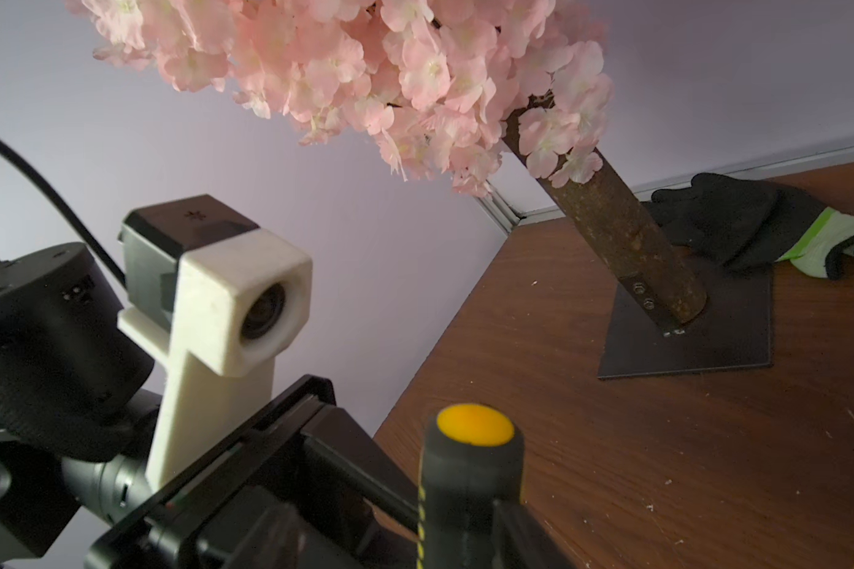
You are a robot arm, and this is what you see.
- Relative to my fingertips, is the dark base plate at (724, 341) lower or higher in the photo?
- higher
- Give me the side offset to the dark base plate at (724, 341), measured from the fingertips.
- 29.9 centimetres right
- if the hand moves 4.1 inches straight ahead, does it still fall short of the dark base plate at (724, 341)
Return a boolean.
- true
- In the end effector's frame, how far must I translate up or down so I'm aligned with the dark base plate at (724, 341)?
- 10.5 centimetres down
